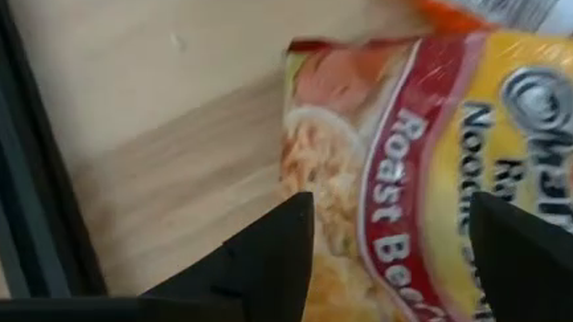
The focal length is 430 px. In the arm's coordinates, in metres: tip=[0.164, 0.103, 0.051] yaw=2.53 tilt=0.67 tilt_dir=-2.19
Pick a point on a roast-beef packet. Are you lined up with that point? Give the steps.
Roast-beef packet: at (434, 182)
Where the gripper would land if lowered vertically: (385, 222)
Gap right in the image ≈ 0.016 m
Gap up in the image ≈ 0.011 m
Image right, in the arm's axes = (cos(yaw), sin(yaw)) = (cos(2.53), sin(2.53)) = (-0.819, 0.574)
Image up, in the arm's axes = (-sin(yaw), cos(yaw)) = (-0.574, -0.819)
Move = gap right · image right + gap up · image up = 0.016 · (-0.819, 0.574) + 0.011 · (-0.574, -0.819) = (-0.019, 0.000) m
Goal = tip + move = (0.164, 0.103) + (-0.019, 0.000) = (0.145, 0.103) m
Length of the move = √((-0.019)² + 0.000²) = 0.019 m
Lined up (within 0.02 m)? 0.019 < 0.02, so yes
